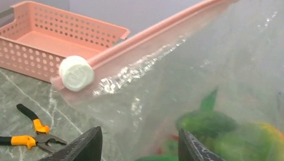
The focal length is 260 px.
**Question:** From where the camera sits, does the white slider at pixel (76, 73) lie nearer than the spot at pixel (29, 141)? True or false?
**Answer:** true

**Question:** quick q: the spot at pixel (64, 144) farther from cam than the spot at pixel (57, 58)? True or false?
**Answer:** false

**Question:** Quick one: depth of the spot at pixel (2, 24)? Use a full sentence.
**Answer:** The depth of the spot at pixel (2, 24) is 63.4 cm.

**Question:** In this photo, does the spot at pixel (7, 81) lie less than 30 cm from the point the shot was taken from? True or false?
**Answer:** false

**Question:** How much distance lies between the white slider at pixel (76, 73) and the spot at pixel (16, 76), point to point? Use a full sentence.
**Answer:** Measured in 3D, the distance from the white slider at pixel (76, 73) to the spot at pixel (16, 76) is 51.3 cm.

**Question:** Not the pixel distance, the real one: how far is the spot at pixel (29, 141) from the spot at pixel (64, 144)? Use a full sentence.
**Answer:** The segment joining the spot at pixel (29, 141) and the spot at pixel (64, 144) has a length of 5.4 cm.

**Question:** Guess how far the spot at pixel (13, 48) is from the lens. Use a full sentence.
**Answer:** The camera's distance to the spot at pixel (13, 48) comes out to 53.8 cm.

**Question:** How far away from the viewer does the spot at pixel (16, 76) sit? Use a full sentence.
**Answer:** The spot at pixel (16, 76) has a depth from the camera of 57.1 cm.

